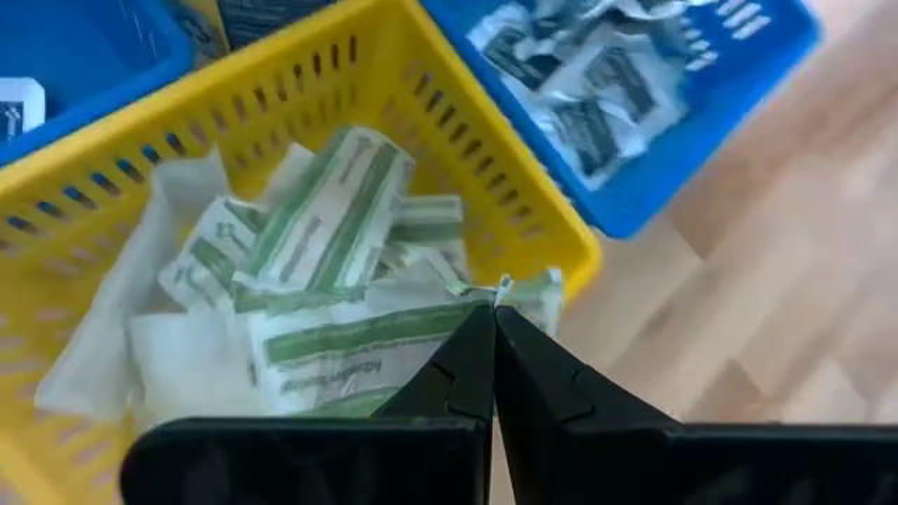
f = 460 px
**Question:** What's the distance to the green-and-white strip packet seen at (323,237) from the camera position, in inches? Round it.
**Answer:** 6 in

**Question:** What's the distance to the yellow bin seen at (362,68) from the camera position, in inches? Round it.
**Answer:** 6 in

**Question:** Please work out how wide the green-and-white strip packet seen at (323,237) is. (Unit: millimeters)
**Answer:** 33 mm

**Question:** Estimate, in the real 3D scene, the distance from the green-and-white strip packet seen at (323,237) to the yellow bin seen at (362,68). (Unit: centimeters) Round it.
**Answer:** 7 cm

